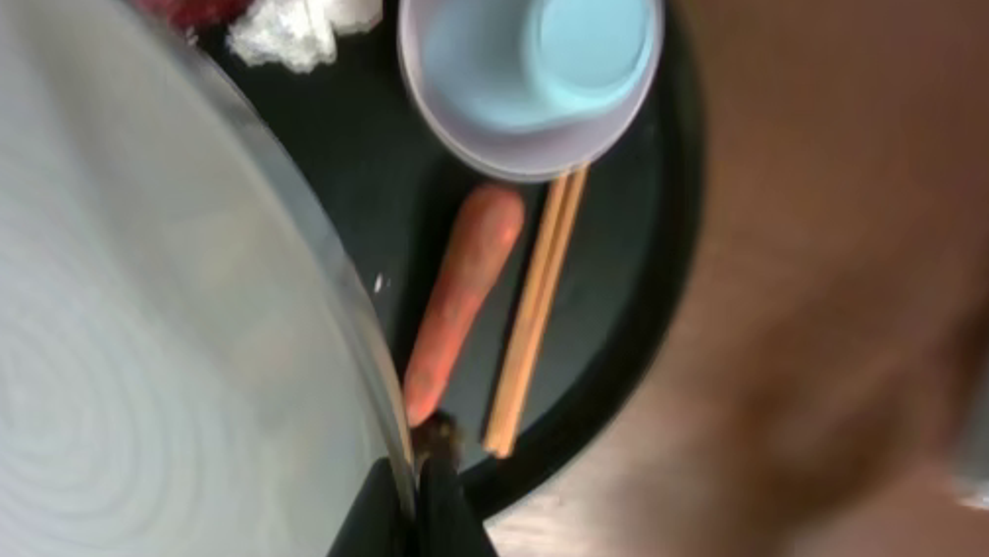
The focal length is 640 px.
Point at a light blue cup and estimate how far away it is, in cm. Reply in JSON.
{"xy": [538, 46], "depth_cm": 22.4}
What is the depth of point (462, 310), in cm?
30.6
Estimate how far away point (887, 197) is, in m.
0.417
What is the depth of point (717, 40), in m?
0.354
